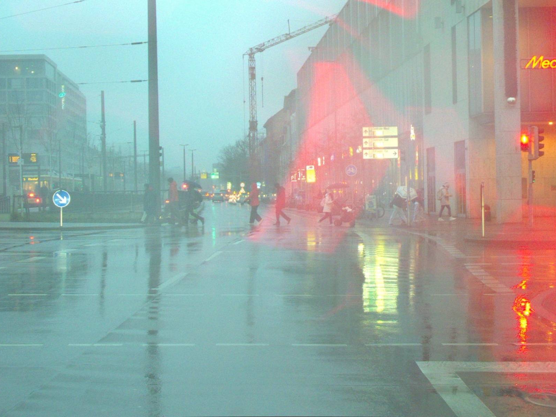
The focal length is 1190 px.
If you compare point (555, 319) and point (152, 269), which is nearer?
point (555, 319)

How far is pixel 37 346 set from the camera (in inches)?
1652

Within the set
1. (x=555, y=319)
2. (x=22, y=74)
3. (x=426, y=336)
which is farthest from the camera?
(x=426, y=336)

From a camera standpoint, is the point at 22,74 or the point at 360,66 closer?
the point at 22,74

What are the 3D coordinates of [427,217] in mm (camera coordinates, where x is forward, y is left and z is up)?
(59586, -7471, -421)

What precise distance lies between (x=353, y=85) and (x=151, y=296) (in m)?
21.0

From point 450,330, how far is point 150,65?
23773 millimetres

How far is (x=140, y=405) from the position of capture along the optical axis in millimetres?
8209

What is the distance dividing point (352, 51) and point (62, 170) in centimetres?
2160

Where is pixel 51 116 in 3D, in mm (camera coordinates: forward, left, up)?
(42237, 8047, 3226)

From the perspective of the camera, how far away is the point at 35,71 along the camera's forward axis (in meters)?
42.0

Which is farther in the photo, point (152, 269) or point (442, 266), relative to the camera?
point (442, 266)

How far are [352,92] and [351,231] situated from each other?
690 centimetres

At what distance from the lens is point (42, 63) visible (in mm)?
42021

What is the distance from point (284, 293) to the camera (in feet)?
197

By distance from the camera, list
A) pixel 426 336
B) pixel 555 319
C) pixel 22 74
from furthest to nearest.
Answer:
pixel 426 336
pixel 22 74
pixel 555 319

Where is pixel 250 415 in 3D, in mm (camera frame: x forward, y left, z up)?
(7830, 180, -1353)

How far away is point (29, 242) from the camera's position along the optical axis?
4222 cm

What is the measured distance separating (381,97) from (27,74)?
2259cm

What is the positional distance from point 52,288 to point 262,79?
20.9 m

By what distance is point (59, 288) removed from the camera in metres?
42.3

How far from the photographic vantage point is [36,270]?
42.3 metres

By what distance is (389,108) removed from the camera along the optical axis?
59.6m
